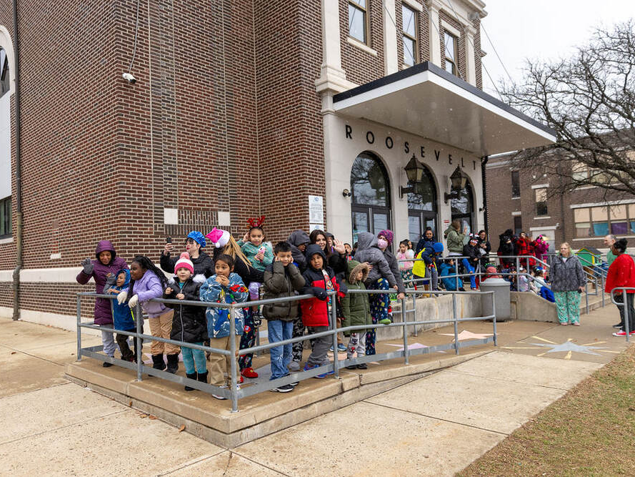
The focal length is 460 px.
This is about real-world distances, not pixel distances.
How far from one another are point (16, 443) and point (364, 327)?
3.56 m

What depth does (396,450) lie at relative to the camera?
147 inches

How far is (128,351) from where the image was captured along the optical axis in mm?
5857

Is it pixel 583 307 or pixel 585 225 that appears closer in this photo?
pixel 583 307

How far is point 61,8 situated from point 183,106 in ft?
13.0

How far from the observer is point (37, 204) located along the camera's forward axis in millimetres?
11256

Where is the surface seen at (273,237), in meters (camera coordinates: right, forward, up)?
(-1.00, 10.58, 0.03)

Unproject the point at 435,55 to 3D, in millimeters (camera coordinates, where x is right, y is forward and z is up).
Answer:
(3699, 14427, 5737)

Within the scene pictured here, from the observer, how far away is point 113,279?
19.3 feet

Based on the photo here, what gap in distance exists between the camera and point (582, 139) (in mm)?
21583

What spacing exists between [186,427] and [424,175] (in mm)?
11581

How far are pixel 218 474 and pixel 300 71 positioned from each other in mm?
8714

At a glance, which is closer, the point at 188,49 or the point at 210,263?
the point at 210,263

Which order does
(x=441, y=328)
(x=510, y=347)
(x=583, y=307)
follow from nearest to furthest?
(x=510, y=347)
(x=441, y=328)
(x=583, y=307)

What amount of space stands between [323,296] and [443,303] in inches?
217

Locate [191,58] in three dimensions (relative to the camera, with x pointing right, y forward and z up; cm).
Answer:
(-265, 964, 376)

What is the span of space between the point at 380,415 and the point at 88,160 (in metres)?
7.79

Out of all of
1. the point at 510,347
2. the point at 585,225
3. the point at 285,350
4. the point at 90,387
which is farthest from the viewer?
the point at 585,225

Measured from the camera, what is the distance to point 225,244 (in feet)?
15.9

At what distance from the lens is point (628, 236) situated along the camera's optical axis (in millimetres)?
33325

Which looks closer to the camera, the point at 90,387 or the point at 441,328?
the point at 90,387

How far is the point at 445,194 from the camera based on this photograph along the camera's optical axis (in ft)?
47.8

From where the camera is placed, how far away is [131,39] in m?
8.73
